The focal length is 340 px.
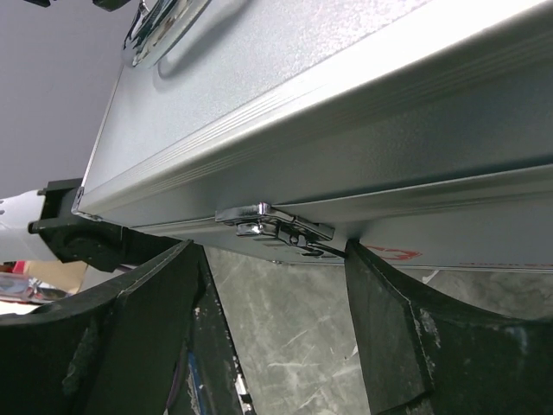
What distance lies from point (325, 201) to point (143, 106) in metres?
0.092

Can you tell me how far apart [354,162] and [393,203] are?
2.6 cm

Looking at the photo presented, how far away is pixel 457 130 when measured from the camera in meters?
0.055

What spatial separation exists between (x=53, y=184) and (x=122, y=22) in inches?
12.03

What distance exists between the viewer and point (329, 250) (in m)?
0.144

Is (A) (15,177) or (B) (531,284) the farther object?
(A) (15,177)

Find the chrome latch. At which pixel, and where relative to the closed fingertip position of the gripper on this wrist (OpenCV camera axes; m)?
[276,226], offset (0.003, -0.011, -0.030)

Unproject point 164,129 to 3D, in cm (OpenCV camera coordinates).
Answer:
(-3.9, -2.5, 11.2)

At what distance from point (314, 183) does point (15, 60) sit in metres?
0.610

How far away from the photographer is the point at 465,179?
0.071m

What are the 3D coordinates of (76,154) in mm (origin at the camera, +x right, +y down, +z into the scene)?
(-373, -93, 607)

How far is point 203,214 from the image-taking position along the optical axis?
0.139 m

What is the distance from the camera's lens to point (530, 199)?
7.5cm

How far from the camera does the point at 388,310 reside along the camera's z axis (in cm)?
8.6

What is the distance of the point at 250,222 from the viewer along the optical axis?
118 mm

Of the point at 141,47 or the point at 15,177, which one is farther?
the point at 15,177

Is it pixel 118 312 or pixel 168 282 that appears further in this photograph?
pixel 168 282

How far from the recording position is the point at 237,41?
90 mm
